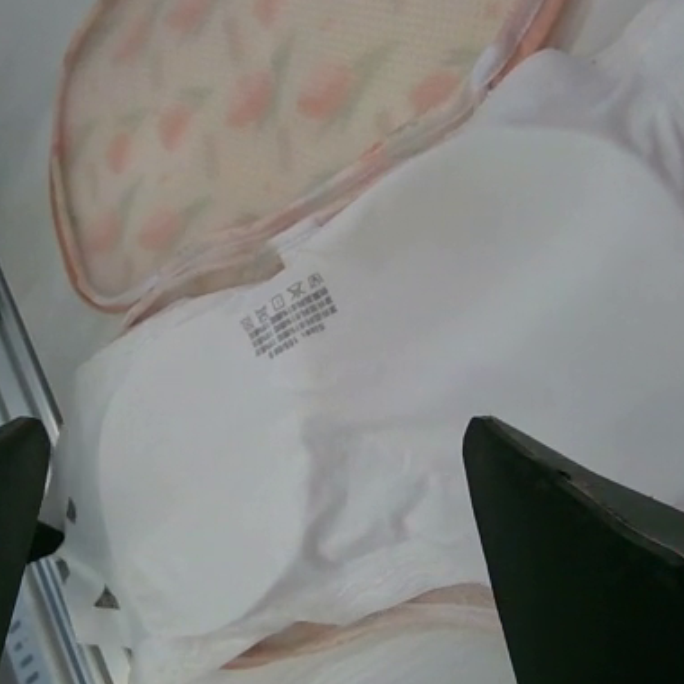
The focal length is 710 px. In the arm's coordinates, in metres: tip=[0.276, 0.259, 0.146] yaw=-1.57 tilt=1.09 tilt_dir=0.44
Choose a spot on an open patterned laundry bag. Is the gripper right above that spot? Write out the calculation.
Open patterned laundry bag: at (288, 62)
Spot straight below the gripper: (450, 416)
Error right in the picture: about -0.087 m
Error up in the picture: about 0.152 m
Picture right, in the arm's axes = (cos(yaw), sin(yaw)) = (cos(-1.57), sin(-1.57)) = (0.001, -1.000)
Picture up, in the arm's axes = (-sin(yaw), cos(yaw)) = (1.000, 0.001)
Move = error right * picture right + error up * picture up = -0.087 * (0.001, -1.000) + 0.152 * (1.000, 0.001) = (0.152, 0.087) m
Goal = tip + move = (0.276, 0.259) + (0.152, 0.087) = (0.428, 0.346) m
Distance to move = sqrt(0.152^2 + 0.087^2) = 0.175 m
Lined up (within 0.02 m)? 0.175 >= 0.02, so no
